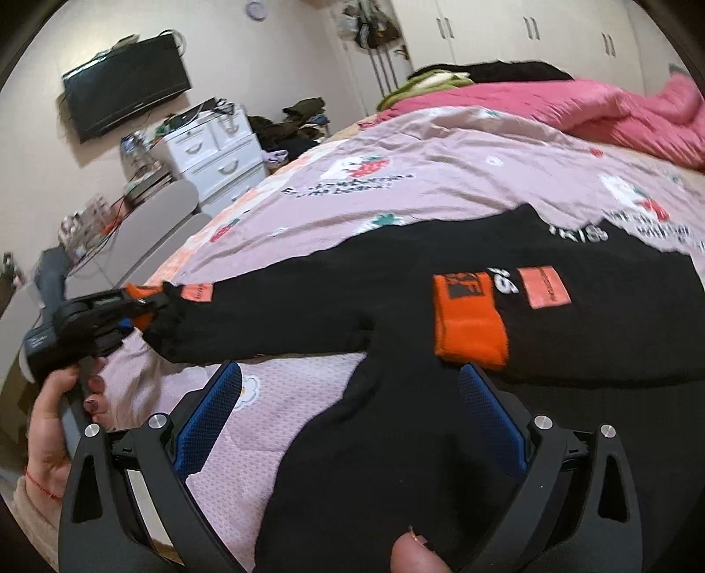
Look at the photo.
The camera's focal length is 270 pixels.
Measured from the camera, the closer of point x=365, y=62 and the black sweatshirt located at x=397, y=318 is the black sweatshirt located at x=397, y=318.
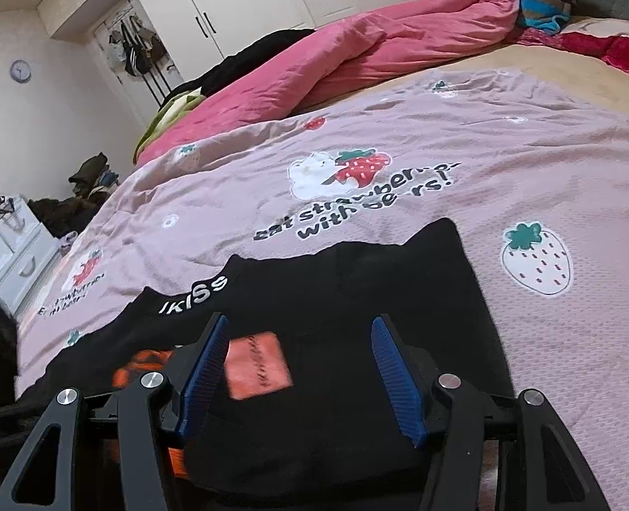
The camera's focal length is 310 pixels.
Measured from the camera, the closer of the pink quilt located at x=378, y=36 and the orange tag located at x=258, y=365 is the orange tag.
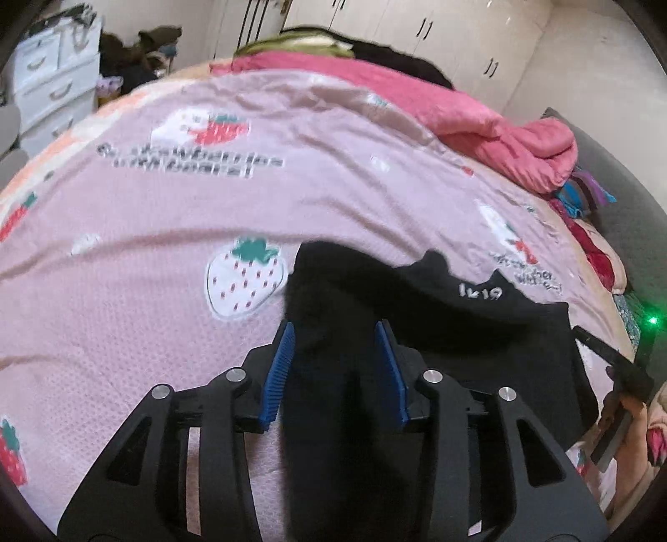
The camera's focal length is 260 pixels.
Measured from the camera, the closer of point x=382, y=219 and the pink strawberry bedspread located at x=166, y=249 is the pink strawberry bedspread located at x=166, y=249.
